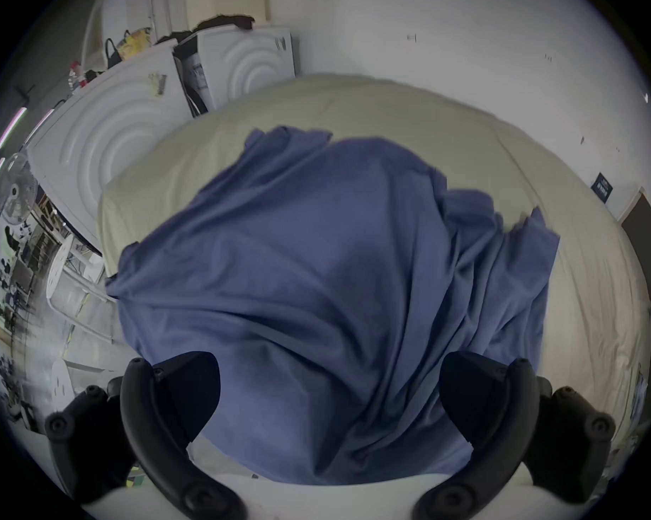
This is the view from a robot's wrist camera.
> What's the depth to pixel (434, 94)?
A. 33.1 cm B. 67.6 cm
A.
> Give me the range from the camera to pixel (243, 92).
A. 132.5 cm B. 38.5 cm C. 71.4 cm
B.
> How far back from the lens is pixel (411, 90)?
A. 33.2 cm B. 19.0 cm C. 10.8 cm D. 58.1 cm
A.
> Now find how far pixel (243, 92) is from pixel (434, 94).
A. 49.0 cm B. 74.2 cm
A.
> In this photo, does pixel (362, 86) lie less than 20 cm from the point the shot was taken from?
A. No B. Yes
A.
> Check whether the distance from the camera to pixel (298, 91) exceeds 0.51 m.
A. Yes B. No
B.
